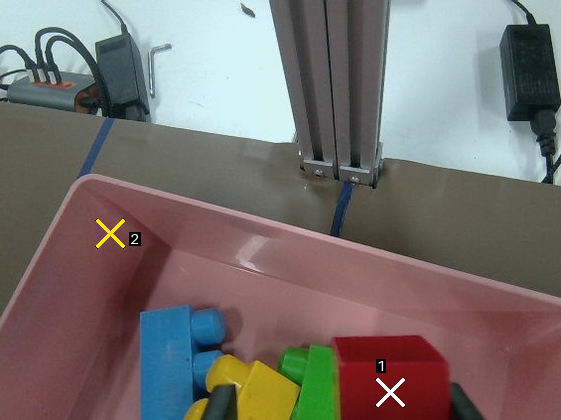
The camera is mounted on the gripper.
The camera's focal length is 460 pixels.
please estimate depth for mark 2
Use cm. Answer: 35.2
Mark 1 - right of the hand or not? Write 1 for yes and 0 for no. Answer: 1
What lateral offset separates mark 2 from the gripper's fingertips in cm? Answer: left: 15.7
